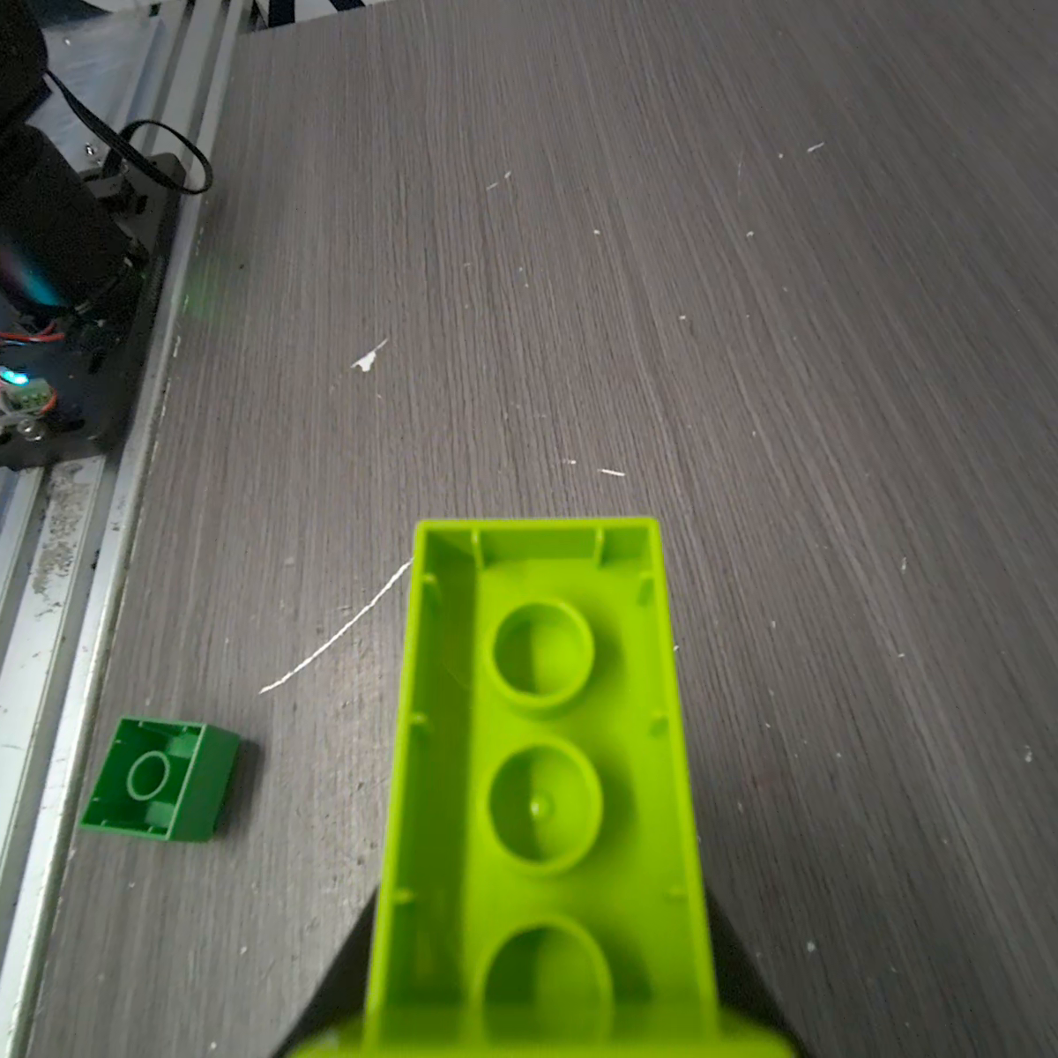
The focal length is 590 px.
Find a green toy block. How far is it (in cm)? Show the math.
Location: (160, 787)
Edges: (104, 764), (222, 797)
Size in the image = sqrt((222 - 104)^2 + (797 - 764)^2) = 123 px
Actual size: about 3.8 cm
Distance = focal length * actual size / size in the image = 590 * 3.8 / 123 = 18.2 cm
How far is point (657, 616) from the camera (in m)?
0.076
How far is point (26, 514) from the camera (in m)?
0.260
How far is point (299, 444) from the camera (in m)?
0.258
